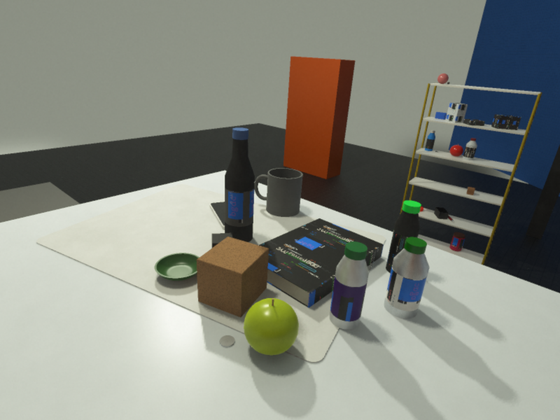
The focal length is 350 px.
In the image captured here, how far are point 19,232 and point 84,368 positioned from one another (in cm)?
44.5

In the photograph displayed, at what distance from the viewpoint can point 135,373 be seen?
1.406ft

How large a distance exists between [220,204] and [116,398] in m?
0.554

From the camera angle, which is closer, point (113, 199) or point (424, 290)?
point (424, 290)

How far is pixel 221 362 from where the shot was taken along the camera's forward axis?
17.80 inches

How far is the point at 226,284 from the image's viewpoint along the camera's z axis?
1.694 feet

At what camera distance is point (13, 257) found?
640 mm

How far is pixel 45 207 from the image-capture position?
2.169 meters

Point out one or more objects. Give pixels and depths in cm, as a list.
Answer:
- book (311, 259): 63.9 cm
- box (232, 275): 50.5 cm
- bottle (239, 189): 68.5 cm

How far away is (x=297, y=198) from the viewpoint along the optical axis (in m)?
0.870

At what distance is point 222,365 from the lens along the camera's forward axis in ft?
1.467

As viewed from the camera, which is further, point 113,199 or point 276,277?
point 113,199

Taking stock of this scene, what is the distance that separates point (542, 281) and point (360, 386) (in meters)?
2.380

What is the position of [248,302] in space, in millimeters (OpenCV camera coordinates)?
(-49, 141, 539)

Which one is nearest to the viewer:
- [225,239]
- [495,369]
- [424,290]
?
[495,369]

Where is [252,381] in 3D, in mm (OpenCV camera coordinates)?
(-34, 208, 428)

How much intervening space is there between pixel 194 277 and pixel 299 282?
0.609 ft

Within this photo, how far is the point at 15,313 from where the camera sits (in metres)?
0.509
